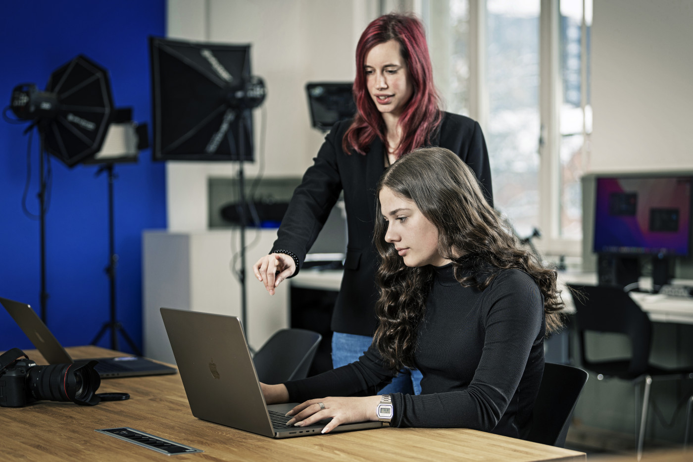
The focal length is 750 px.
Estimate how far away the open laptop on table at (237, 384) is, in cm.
132.9
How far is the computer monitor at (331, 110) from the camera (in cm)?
414.1
